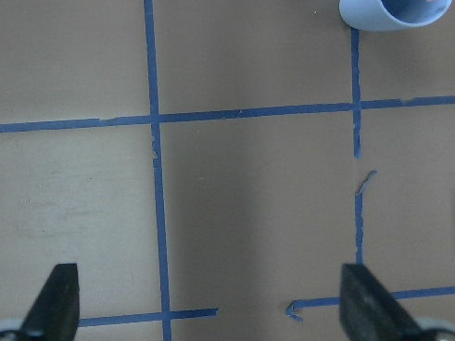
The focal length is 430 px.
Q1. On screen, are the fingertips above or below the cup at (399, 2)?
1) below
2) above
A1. 1

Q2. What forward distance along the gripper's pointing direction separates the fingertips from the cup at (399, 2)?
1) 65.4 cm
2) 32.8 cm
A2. 2

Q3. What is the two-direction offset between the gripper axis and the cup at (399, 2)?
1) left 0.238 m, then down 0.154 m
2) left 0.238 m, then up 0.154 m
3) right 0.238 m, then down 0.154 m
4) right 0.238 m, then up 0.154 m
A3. 4

